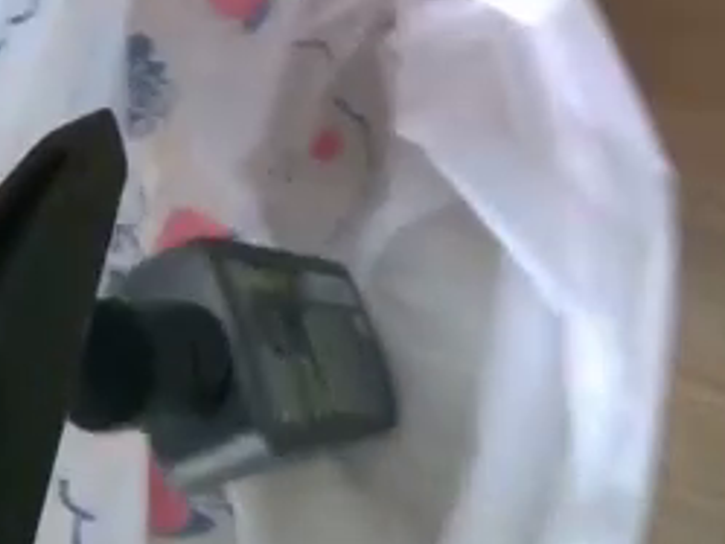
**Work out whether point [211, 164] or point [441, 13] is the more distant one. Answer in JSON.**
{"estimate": "point [211, 164]"}

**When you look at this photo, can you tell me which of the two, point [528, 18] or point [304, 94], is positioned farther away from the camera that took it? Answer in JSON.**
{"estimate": "point [304, 94]"}

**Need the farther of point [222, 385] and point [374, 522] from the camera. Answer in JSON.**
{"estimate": "point [374, 522]"}

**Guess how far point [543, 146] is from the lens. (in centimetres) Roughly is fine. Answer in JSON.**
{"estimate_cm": 23}

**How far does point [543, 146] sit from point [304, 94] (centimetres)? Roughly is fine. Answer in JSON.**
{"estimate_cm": 13}

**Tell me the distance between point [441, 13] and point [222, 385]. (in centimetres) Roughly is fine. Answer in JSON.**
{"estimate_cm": 12}

